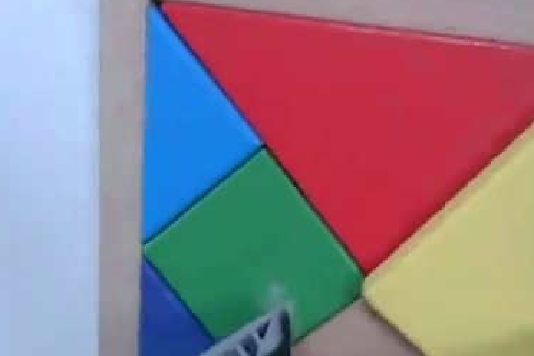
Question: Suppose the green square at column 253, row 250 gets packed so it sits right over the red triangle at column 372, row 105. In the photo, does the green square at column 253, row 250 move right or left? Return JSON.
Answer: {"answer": "right"}

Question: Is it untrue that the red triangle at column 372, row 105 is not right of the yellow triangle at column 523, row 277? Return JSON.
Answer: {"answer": "no"}

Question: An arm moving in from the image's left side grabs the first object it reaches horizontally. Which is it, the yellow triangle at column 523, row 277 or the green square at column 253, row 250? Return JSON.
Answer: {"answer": "the green square"}

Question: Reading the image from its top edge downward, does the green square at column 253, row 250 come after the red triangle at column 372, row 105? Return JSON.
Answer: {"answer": "yes"}

